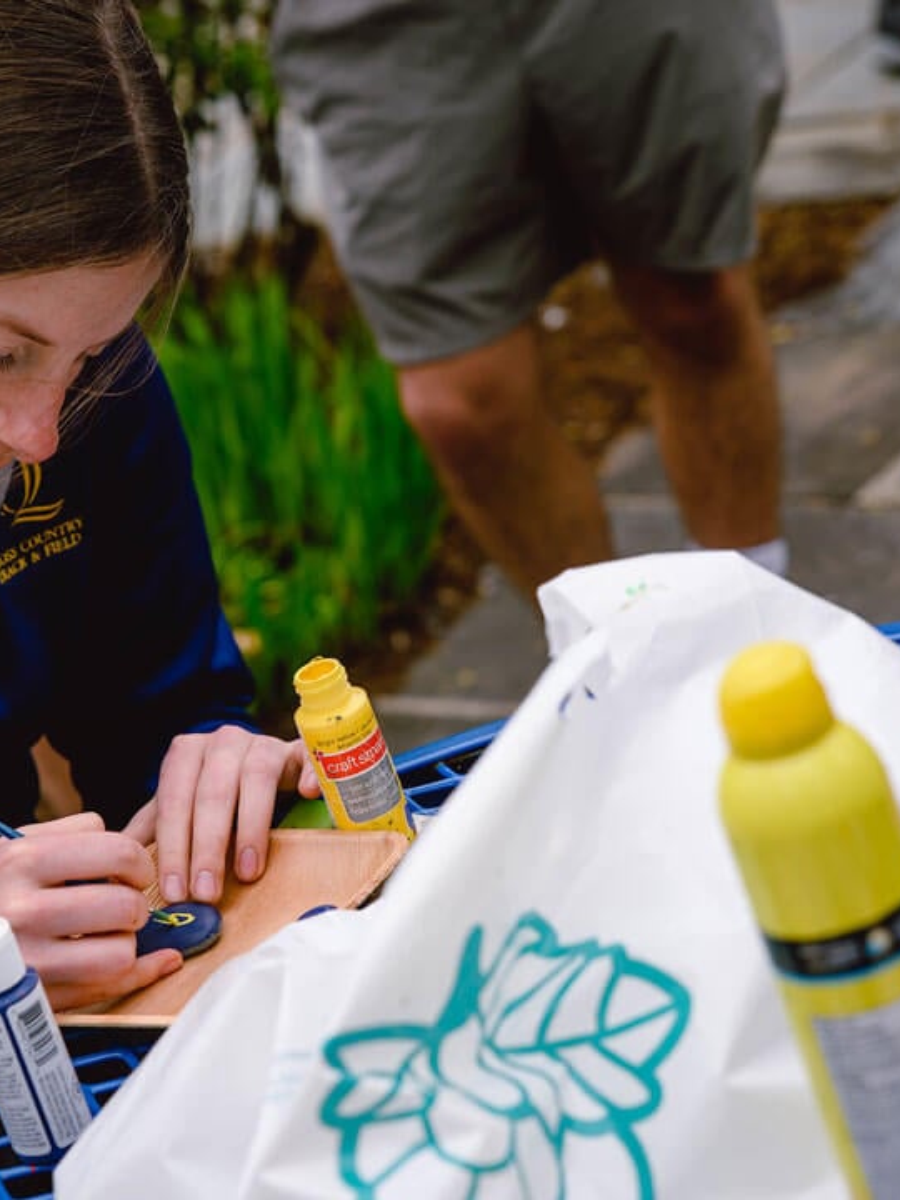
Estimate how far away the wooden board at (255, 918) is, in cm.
142.9
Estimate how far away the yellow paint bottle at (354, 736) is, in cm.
145.3
